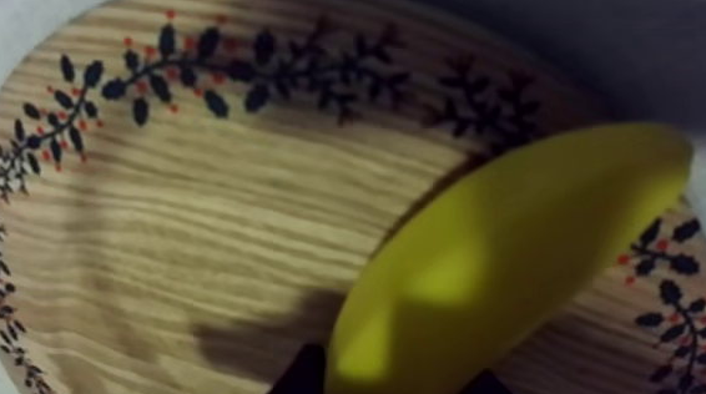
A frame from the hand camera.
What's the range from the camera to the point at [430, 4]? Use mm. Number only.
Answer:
103
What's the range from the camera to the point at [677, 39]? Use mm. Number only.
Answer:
92
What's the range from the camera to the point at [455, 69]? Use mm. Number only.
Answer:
99
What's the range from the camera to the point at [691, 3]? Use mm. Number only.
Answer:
87
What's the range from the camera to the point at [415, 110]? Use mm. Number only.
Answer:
105
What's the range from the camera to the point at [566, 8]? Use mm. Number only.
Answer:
96
